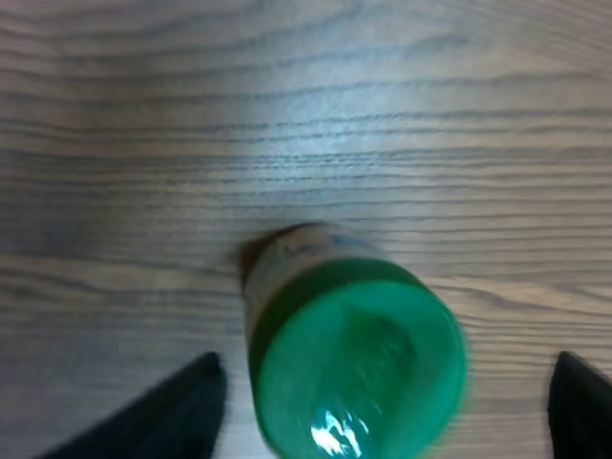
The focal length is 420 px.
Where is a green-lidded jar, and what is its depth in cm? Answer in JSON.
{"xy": [358, 364], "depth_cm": 11.6}
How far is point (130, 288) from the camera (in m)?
0.173
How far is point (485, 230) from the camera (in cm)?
21.9
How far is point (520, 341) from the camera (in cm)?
24.2
